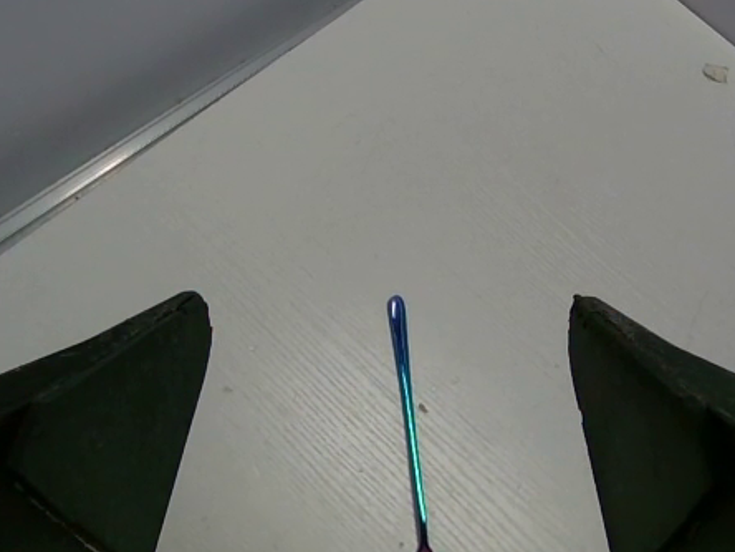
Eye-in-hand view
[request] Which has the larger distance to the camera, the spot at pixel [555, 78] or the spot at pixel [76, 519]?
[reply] the spot at pixel [555, 78]
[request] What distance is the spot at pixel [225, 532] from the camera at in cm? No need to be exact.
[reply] about 37 cm
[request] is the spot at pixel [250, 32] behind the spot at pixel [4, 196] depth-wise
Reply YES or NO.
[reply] YES
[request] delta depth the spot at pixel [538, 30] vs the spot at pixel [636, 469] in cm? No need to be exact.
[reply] about 46 cm
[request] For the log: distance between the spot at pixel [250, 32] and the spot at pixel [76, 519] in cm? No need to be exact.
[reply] about 48 cm
